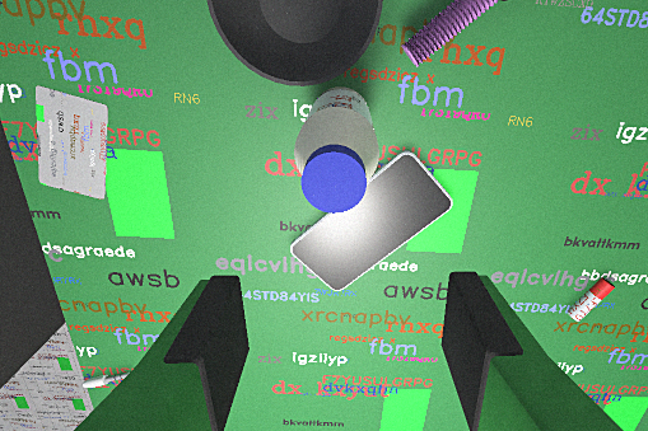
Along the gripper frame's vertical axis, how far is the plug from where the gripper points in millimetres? 270 mm down
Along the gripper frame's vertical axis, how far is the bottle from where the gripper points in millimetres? 19 mm up
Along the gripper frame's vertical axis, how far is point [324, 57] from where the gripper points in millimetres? 62 mm up
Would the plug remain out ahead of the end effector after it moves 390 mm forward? No
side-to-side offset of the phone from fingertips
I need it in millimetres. 26 mm to the right
